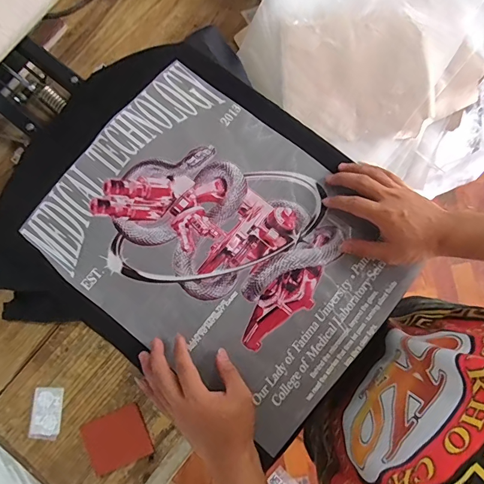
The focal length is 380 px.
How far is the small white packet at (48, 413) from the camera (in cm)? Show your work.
Edges: (49, 387), (43, 440)
True size ≈ 8.3 cm
Size in the image = √((49 − 43)² + (440 − 387)²) = 53 px
Depth = focal length × true size ÷ size in the image = 380 × 8.3 ÷ 53 = 59.5 cm
